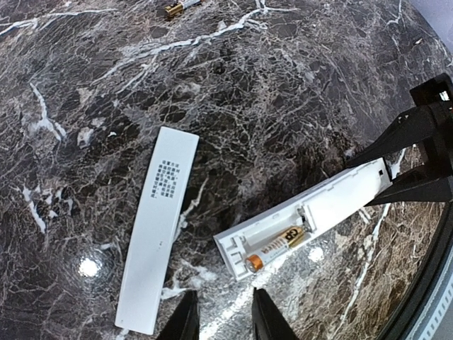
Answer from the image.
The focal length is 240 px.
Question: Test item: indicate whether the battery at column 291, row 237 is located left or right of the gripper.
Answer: right

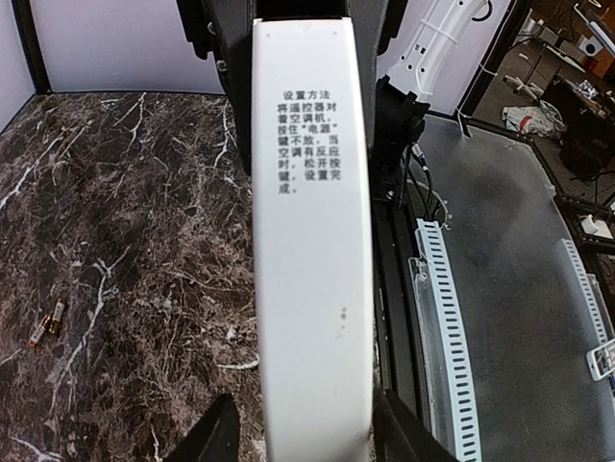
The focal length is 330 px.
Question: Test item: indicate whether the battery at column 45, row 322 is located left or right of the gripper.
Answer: left

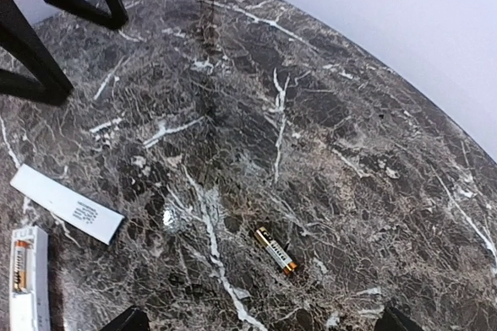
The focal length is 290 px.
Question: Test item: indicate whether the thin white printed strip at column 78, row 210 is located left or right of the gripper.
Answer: left

